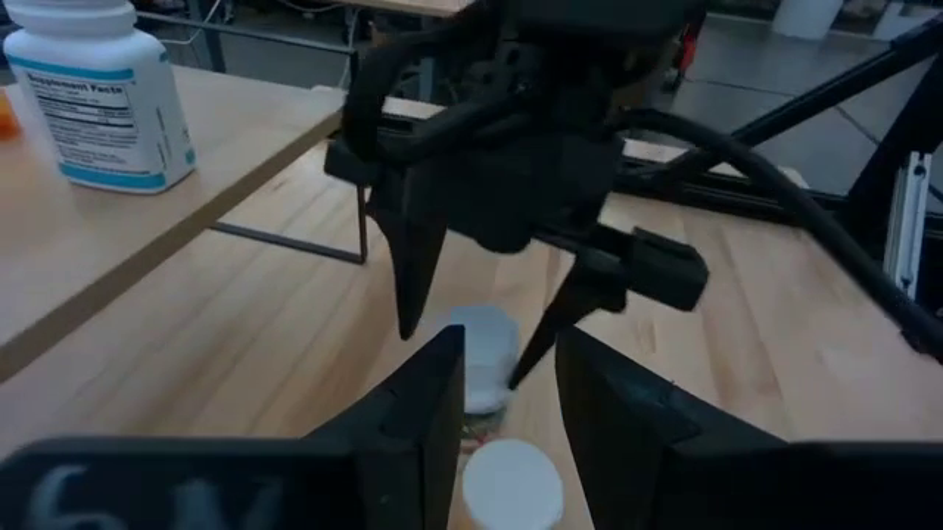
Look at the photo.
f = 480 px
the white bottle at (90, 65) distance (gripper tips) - 7.9 in
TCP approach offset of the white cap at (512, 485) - 2.6 in
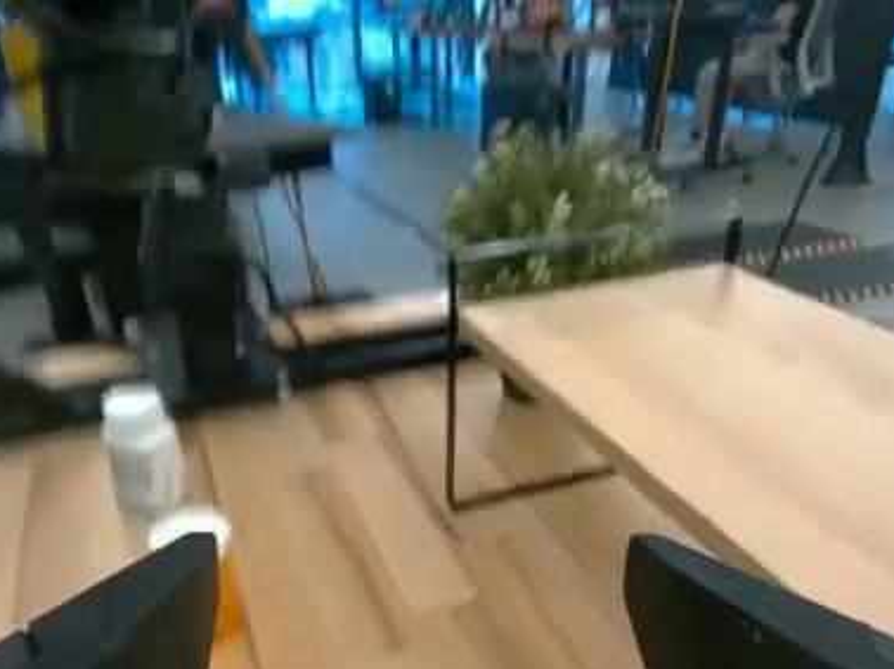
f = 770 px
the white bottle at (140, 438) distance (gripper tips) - 16.9 in
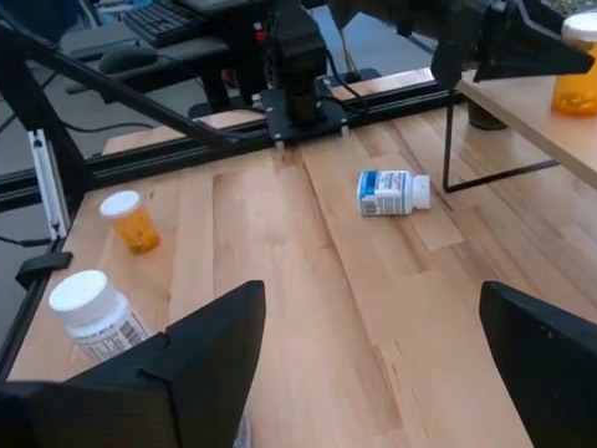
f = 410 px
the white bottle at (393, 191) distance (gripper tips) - 14.1 in
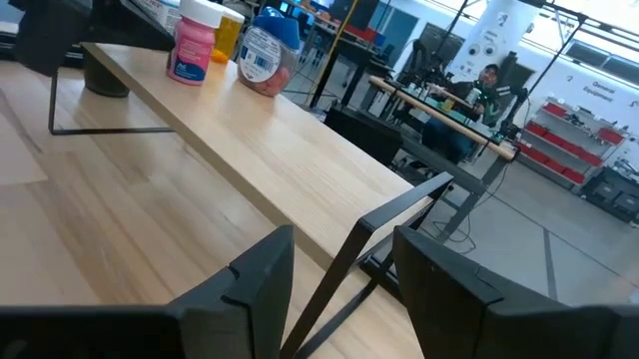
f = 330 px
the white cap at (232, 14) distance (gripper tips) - 15.7 in
